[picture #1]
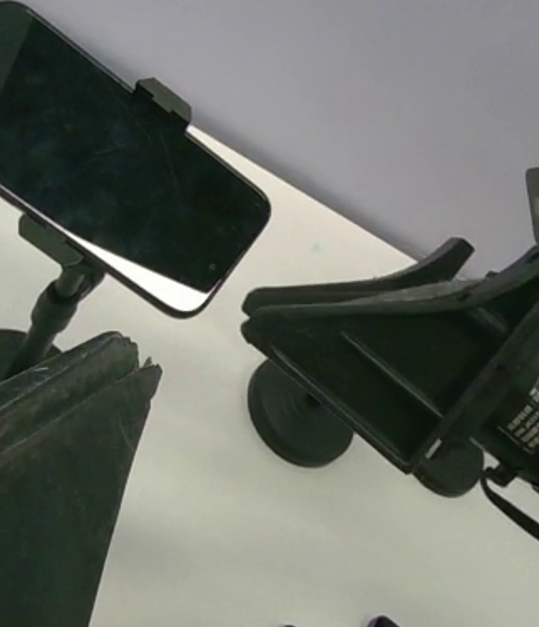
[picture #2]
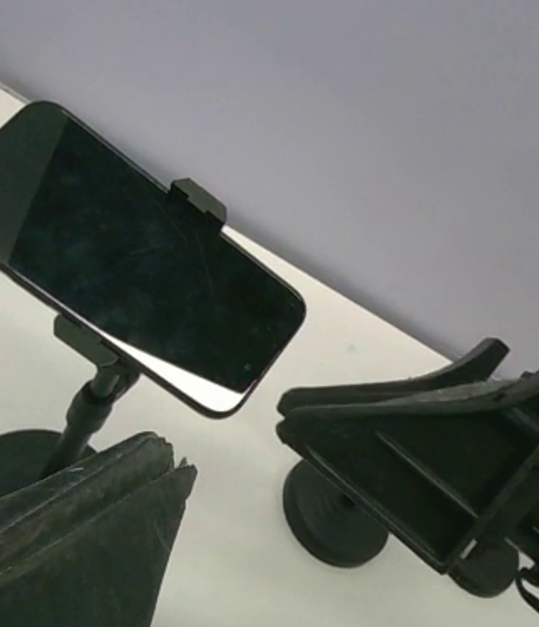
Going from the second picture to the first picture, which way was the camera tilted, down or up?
down
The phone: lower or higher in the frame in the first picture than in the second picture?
higher
